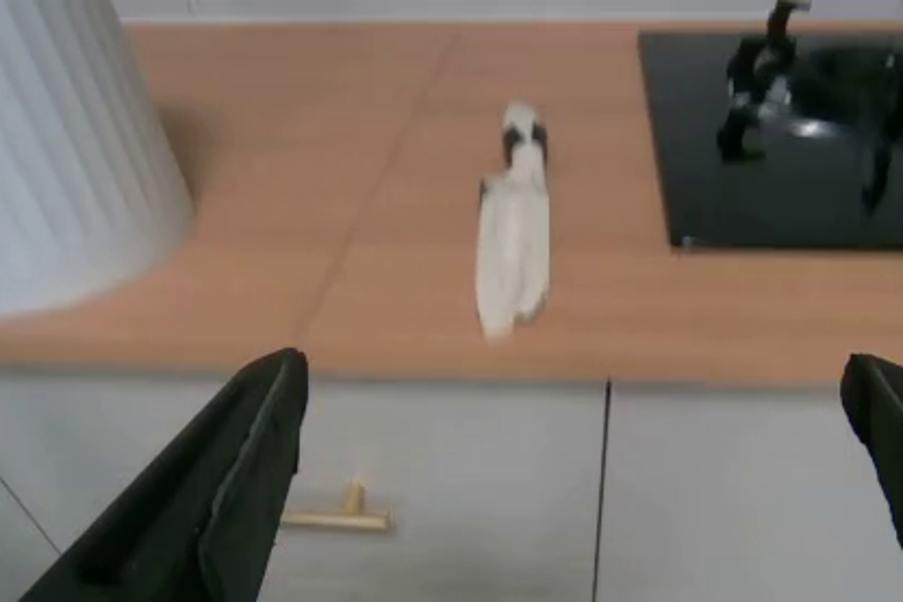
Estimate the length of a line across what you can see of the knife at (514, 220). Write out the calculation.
Physical span ≈ 4.0 cm
Opposite edges: (478, 220), (550, 220)
Apparent span = 550 − 478 = 72 px
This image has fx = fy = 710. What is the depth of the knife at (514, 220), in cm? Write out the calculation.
Depth = focal length × physical span ÷ apparent span = 710 × 4.0 ÷ 72 = 39.4 cm
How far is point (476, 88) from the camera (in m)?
0.557
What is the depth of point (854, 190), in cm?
41.3
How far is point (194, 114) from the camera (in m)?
0.534
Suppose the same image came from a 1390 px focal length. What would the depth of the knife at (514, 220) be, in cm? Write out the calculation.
Depth = focal length × physical span ÷ apparent span = 1390 × 4.0 ÷ 72 = 77.2 cm
